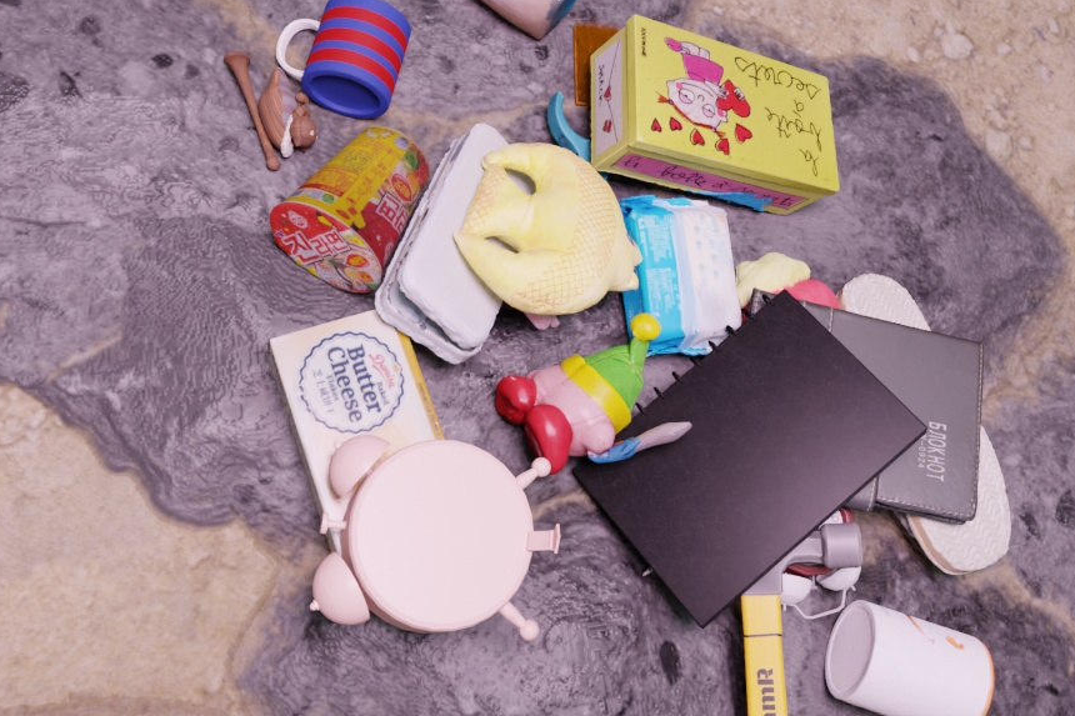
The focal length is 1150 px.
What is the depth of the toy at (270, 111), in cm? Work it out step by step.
Edge pixels: (231, 51), (279, 169)
Physical size ≈ 10.6 cm
Size in the image = √((279 − 231)² + (169 − 51)²) = 127 px
Depth = focal length × physical size / size in the image = 1150 × 10.6 / 127 = 96.0 cm
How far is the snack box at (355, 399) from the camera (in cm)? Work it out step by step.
Edge pixels: (283, 334), (341, 518)
Physical size ≈ 14.7 cm
Size in the image = √((341 − 283)² + (518 − 334)²) = 193 px
Depth = focal length × physical size / size in the image = 1150 × 14.7 / 193 = 87.6 cm
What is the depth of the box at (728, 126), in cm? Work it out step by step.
Edge pixels: (589, 88), (836, 149)
Physical size ≈ 22.5 cm
Size in the image = √((836 − 589)² + (149 − 88)²) = 254 px
Depth = focal length × physical size / size in the image = 1150 × 22.5 / 254 = 101.9 cm
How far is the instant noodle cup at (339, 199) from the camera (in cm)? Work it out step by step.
Edge pixels: (385, 126), (312, 275)
Physical size ≈ 13.3 cm
Size in the image = √((385 − 312)² + (275 − 126)²) = 166 px
Depth = focal length × physical size / size in the image = 1150 × 13.3 / 166 = 92.1 cm
